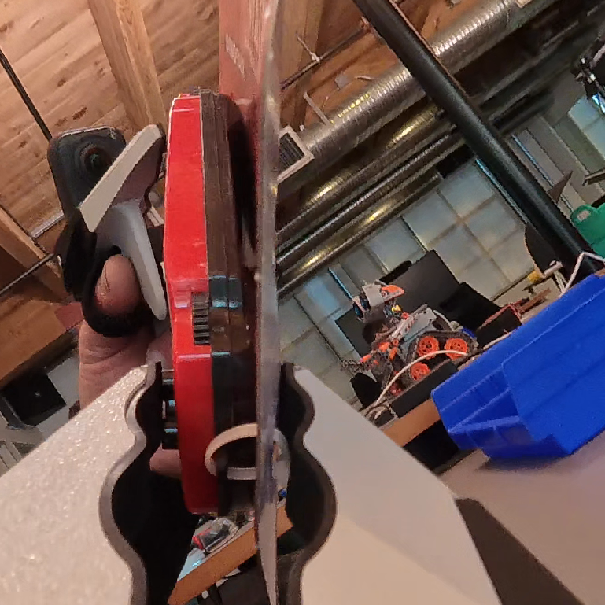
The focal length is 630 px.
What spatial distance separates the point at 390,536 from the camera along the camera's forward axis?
3.31 inches

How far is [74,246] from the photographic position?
0.942ft

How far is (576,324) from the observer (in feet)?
1.997

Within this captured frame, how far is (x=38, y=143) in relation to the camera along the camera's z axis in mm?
4253

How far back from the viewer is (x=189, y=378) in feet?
0.396
